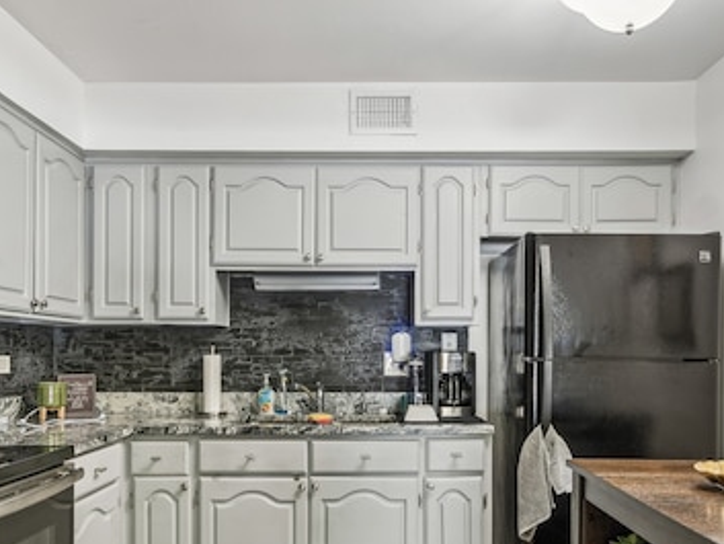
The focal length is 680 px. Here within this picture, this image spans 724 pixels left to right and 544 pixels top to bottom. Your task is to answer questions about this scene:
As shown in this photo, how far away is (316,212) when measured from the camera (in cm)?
328

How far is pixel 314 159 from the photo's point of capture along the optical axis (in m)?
3.30

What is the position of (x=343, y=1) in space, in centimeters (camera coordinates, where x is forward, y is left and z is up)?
(250, 8, 96)

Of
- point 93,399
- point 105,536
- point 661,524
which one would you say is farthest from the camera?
point 93,399

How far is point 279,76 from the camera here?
10.4 ft

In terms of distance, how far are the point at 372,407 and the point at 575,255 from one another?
125 centimetres

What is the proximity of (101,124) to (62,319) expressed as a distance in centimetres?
97

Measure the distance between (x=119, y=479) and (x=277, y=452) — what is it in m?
0.69

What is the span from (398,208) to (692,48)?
4.40 ft

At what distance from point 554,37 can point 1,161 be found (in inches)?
86.2

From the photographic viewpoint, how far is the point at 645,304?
2.95 metres

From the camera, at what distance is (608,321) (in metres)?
2.92

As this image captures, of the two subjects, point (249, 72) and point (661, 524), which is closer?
point (661, 524)

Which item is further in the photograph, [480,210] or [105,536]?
[480,210]

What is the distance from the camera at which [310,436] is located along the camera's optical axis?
2939mm

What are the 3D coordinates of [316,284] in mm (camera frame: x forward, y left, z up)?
(3437, 237, -66)

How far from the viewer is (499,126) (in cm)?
334

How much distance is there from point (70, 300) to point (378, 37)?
1733 millimetres

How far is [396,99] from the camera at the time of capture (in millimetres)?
3284

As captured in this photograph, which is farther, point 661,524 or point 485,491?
point 485,491

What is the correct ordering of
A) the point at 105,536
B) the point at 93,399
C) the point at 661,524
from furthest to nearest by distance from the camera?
the point at 93,399 → the point at 105,536 → the point at 661,524

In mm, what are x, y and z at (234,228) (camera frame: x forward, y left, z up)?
(3240, 619, 205)

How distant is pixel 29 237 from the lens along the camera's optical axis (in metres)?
2.58
